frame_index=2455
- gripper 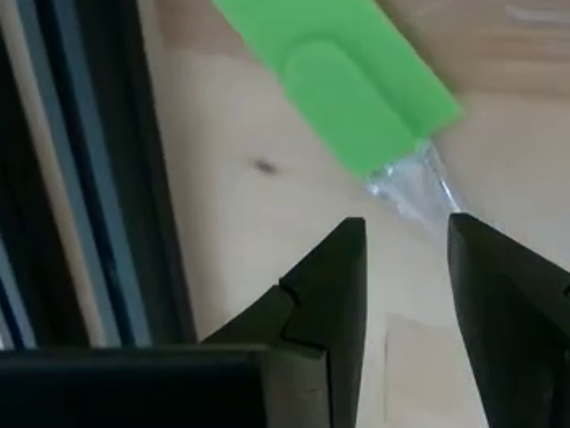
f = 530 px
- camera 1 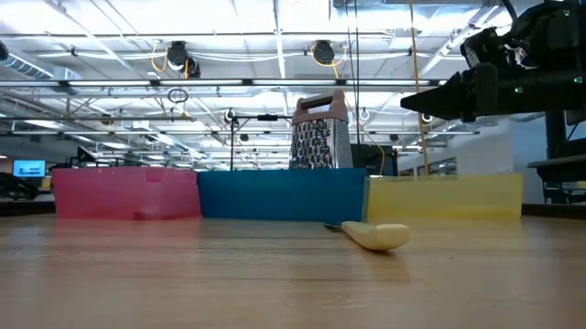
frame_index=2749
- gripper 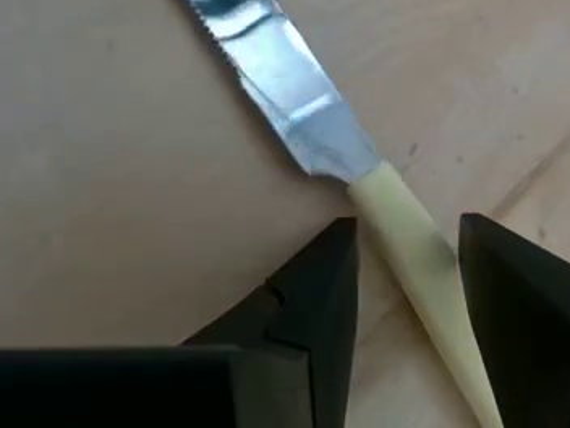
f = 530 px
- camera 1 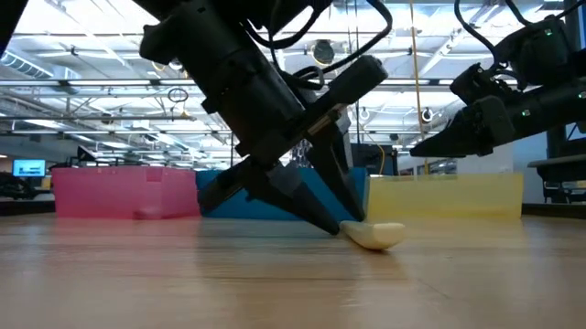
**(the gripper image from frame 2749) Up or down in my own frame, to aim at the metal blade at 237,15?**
up

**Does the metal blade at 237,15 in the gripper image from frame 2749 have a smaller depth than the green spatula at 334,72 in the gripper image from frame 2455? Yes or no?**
yes

